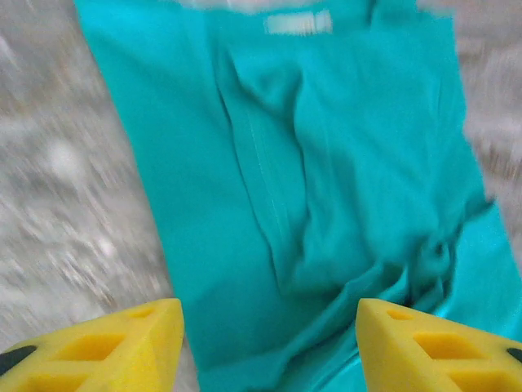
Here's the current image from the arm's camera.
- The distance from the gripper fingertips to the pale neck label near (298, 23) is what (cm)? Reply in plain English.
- Something like 19.0 centimeters.
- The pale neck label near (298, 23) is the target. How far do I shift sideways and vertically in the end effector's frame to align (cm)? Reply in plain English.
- It's 1.9 centimeters to the right and 8.4 centimeters up in the gripper's frame.
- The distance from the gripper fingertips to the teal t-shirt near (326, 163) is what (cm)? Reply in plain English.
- Something like 11.9 centimeters.
